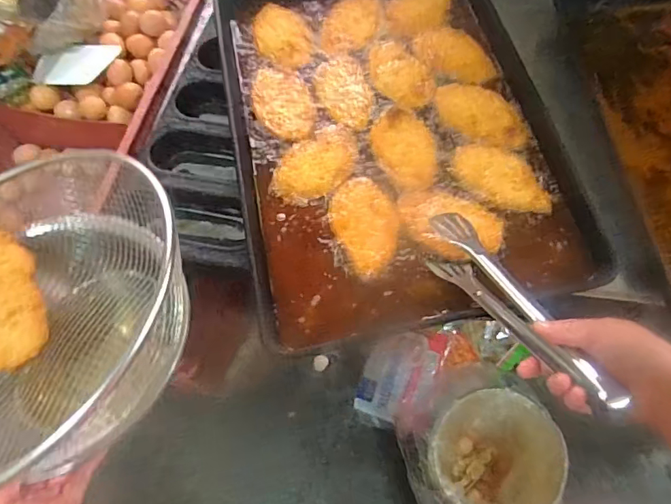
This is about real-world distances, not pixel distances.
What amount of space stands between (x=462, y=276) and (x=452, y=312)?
42 mm

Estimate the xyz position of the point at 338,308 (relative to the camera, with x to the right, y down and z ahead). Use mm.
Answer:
(6, 65, 570)

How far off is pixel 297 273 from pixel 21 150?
73.6 centimetres

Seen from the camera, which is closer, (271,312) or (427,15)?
(271,312)

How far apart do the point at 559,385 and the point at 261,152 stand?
0.465m

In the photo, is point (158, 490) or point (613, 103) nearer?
point (613, 103)

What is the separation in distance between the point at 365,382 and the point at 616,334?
988 mm

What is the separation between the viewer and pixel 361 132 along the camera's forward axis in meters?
0.674

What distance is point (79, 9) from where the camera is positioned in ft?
2.893

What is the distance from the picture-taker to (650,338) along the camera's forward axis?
35.2 cm

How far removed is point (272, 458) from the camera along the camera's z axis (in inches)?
49.28

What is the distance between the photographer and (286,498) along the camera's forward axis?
3.973 feet

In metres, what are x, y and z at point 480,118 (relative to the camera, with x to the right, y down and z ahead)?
(0.198, -0.180, 0.655)

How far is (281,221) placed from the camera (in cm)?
62.7

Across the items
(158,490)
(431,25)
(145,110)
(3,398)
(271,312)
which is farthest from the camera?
(158,490)

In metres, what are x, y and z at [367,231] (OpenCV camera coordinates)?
(0.042, -0.025, 0.610)

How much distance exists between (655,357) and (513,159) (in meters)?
0.344

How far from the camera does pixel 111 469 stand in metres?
1.282

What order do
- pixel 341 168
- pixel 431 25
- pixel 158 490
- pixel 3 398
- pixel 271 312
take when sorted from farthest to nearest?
pixel 158 490
pixel 431 25
pixel 341 168
pixel 271 312
pixel 3 398

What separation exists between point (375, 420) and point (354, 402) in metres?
0.070

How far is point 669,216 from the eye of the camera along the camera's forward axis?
643 mm

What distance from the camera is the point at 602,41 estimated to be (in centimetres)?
78.9

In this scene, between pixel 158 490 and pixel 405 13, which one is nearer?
pixel 405 13
